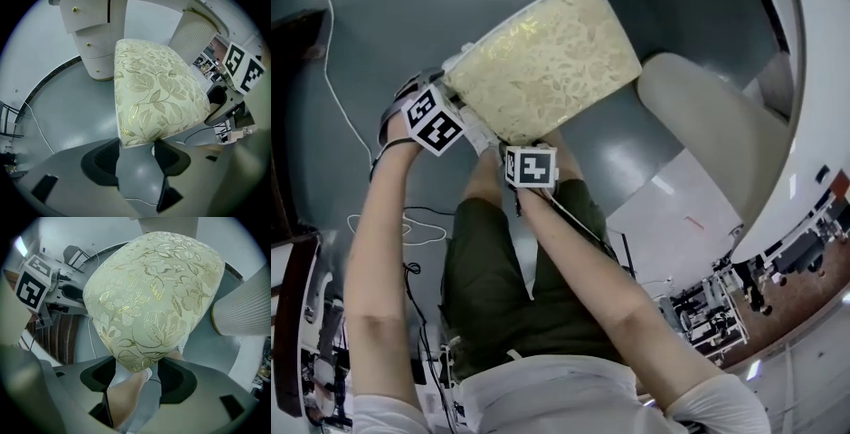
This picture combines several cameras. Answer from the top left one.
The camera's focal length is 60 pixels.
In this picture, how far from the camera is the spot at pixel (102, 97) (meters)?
I'd estimate 0.514 m.
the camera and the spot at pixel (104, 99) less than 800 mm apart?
yes
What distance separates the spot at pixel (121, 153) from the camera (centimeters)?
39.1 cm.
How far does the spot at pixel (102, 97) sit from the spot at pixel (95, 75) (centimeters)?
The distance is about 23.4 cm.
